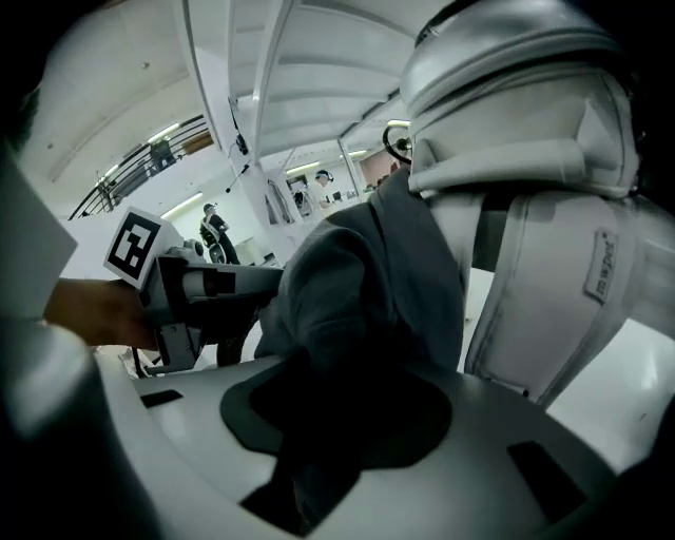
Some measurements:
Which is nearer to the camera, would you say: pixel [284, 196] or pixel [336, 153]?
pixel [284, 196]

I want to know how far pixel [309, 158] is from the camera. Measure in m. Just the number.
4.50

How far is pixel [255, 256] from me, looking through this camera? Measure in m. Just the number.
3.74

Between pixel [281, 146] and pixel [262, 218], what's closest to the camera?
pixel [281, 146]

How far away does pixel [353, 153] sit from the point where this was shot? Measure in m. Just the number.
5.01

